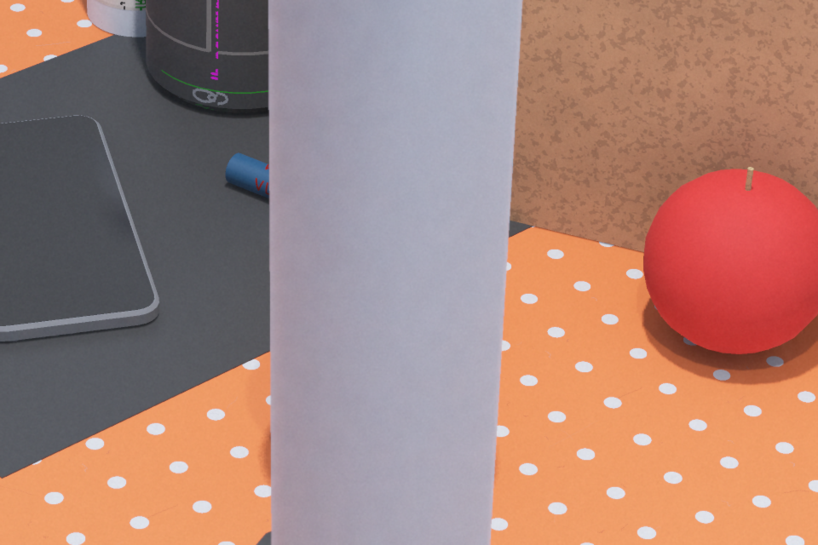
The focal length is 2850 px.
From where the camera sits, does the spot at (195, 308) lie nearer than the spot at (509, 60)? nope
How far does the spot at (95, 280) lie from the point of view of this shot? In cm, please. 121 centimetres
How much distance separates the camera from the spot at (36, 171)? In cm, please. 128 centimetres
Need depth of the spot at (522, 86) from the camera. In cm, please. 124 centimetres
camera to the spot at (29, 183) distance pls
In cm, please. 127 centimetres
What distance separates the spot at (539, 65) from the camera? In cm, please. 123 centimetres
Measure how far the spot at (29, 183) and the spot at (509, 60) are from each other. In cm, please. 65 centimetres
